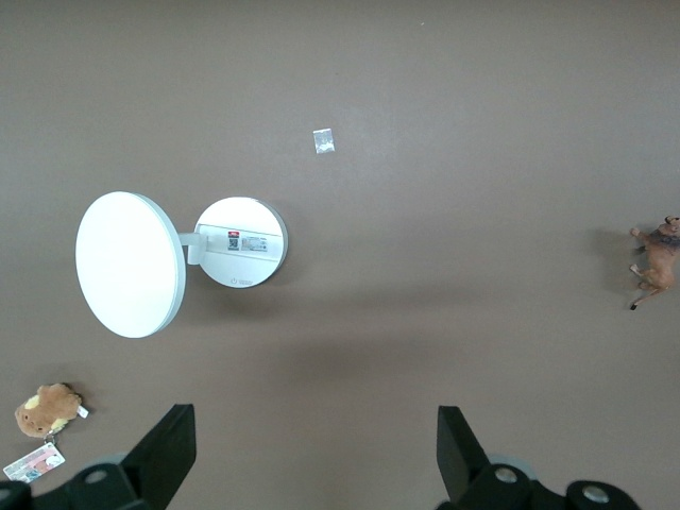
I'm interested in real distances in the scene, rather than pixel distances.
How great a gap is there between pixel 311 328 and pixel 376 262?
0.13 meters

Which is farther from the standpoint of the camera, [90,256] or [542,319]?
[542,319]

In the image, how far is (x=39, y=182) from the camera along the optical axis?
55.4 cm

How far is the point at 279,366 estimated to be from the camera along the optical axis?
0.58 metres

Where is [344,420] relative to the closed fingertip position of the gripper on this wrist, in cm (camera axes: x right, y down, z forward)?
(1.2, 16.8, 42.6)

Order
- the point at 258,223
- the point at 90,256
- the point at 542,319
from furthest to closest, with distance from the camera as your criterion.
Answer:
1. the point at 542,319
2. the point at 258,223
3. the point at 90,256

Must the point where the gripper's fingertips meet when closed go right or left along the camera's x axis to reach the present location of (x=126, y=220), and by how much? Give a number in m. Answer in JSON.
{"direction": "left", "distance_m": 0.157}

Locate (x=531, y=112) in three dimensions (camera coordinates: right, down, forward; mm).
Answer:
(246, -192, 533)

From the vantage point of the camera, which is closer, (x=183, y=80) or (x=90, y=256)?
(x=90, y=256)

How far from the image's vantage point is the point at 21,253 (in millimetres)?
567

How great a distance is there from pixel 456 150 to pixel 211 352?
0.43m

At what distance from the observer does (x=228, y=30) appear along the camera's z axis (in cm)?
52.6

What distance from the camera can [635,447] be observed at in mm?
588

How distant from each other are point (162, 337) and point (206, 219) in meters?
0.19

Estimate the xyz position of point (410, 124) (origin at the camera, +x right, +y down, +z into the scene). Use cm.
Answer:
(8.8, -17.6, 53.8)

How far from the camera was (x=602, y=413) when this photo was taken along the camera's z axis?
1.912ft

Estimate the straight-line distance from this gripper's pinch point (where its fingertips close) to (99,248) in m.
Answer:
0.26

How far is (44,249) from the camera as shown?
56.6 cm

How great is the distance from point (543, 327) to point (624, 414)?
0.582 ft

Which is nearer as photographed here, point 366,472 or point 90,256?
point 90,256

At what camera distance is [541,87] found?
1.735ft

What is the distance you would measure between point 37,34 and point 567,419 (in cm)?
88.7

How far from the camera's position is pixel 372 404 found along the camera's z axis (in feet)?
1.92

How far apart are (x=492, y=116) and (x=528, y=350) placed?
322 mm

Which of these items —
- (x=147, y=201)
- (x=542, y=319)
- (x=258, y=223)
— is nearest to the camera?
(x=147, y=201)

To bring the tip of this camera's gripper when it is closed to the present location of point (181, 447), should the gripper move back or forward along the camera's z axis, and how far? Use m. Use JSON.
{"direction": "back", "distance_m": 0.027}

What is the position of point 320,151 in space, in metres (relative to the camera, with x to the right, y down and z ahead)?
(-0.030, -0.143, 0.543)
